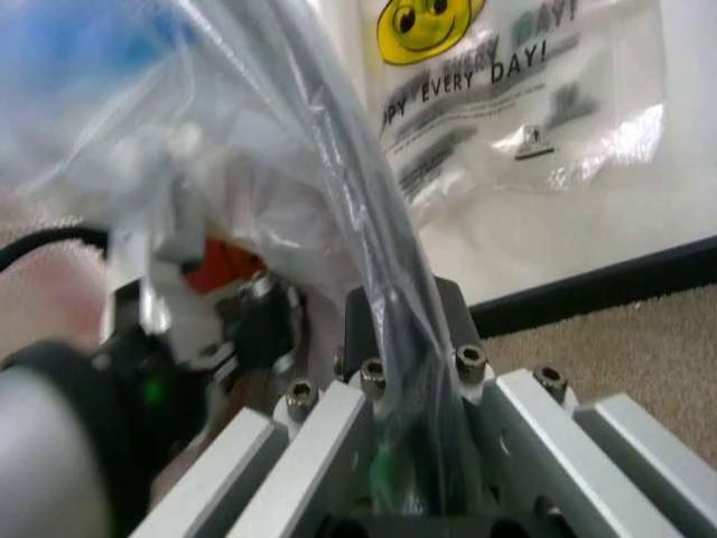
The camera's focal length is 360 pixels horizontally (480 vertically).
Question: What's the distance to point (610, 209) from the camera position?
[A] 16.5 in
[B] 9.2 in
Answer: A

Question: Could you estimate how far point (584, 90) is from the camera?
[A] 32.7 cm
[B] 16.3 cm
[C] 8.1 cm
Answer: A

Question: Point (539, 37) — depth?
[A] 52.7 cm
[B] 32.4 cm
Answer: B

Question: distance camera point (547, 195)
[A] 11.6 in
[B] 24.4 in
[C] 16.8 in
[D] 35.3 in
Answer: C

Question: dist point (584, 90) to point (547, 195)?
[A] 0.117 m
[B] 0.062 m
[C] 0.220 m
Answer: A

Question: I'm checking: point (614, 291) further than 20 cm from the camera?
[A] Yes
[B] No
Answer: A

